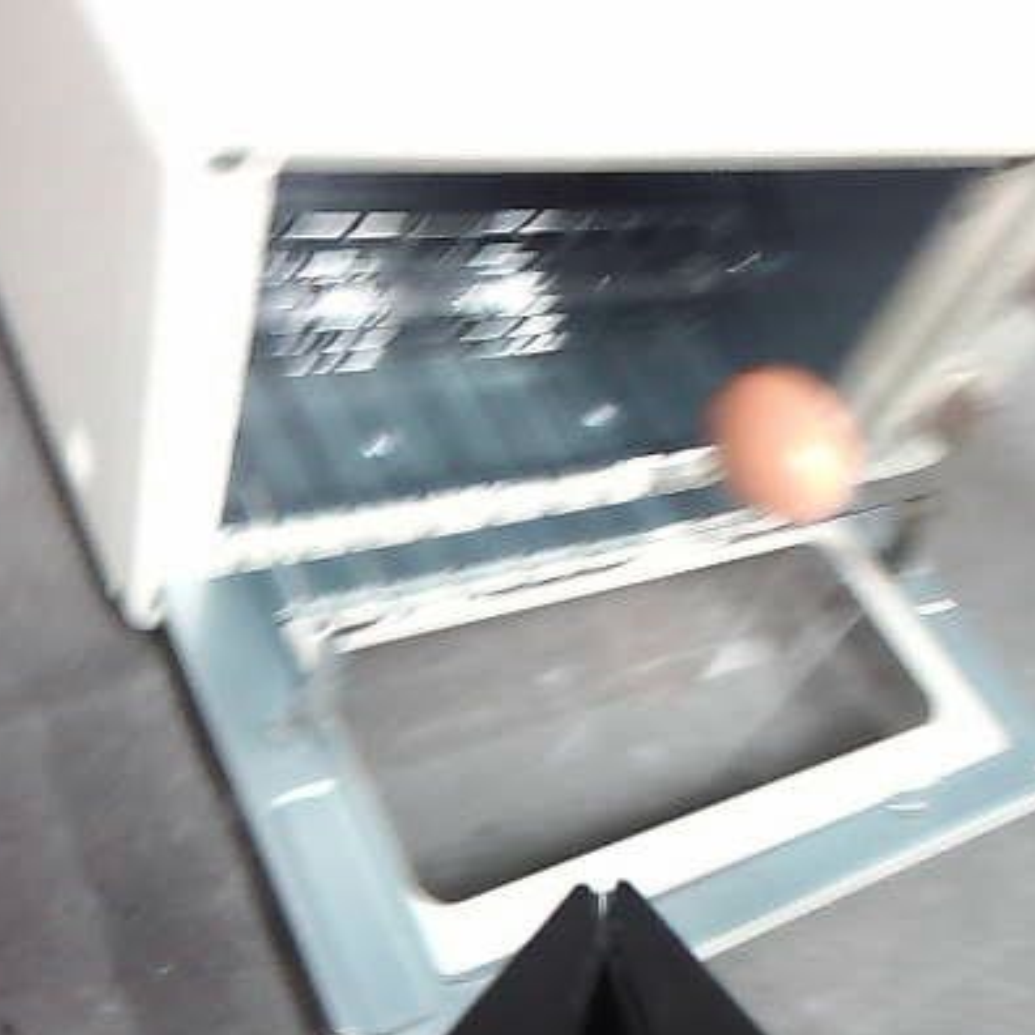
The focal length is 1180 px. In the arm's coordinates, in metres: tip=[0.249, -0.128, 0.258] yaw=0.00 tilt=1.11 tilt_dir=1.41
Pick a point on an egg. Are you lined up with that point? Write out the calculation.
Egg: at (785, 432)
Where the gripper would land, going straight down: below the picture
Offset right in the picture ≈ 0.108 m
Offset up in the picture ≈ 0.273 m
Picture right, in the arm's axes = (cos(yaw), sin(yaw)) = (cos(0.00), sin(0.00)) = (1.000, 0.000)
Picture up, in the arm's axes = (-sin(yaw), cos(yaw)) = (0.000, 1.000)
Move = offset right · picture right + offset up · picture up = 0.108 · (1.000, 0.000) + 0.273 · (0.000, 1.000) = (0.108, 0.273) m
New position = tip + move = (0.249, -0.128) + (0.108, 0.273) = (0.357, 0.145) m
Distance to move = √(0.108² + 0.273²) = 0.294 m
Lined up (within 0.02 m)? 0.294 ≥ 0.02, so no
